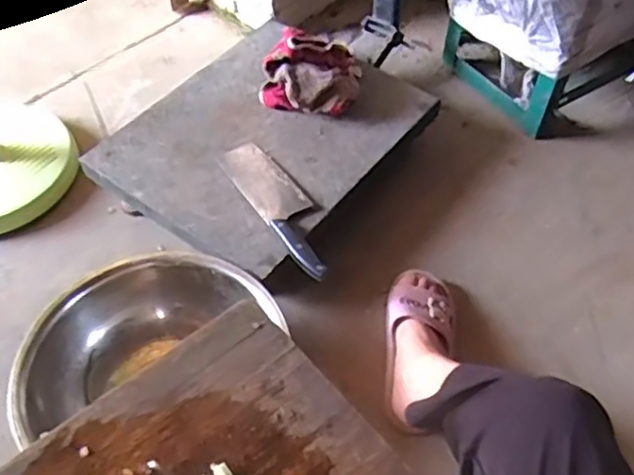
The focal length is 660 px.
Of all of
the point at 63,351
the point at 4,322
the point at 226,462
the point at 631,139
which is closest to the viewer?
the point at 226,462

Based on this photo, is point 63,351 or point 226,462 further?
point 63,351

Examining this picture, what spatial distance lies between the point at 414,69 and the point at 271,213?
23.31 inches

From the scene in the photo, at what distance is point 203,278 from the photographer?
99.9 cm

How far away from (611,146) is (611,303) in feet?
1.326

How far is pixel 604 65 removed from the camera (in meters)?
1.367

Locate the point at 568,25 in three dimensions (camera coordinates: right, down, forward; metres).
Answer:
(0.423, -0.356, 1.105)

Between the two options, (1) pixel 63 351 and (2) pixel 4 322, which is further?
(2) pixel 4 322

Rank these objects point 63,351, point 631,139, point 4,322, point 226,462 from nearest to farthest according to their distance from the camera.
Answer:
point 226,462
point 63,351
point 4,322
point 631,139

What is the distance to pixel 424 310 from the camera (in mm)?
976

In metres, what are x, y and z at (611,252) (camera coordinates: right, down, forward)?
(0.502, 0.025, 1.118)

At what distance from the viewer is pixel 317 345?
3.407 ft

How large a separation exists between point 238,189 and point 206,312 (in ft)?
0.662

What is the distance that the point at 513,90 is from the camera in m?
1.410

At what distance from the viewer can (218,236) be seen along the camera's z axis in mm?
1009

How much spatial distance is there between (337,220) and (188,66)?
0.514 metres

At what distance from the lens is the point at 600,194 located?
120.2 cm

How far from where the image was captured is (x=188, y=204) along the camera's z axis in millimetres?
1064

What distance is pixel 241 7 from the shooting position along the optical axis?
152.5cm

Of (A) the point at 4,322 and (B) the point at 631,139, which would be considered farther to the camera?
(B) the point at 631,139

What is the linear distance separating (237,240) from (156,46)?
2.256 feet

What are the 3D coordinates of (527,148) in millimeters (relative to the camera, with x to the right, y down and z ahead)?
(413, -174, 1287)

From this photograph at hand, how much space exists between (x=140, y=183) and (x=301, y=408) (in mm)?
625
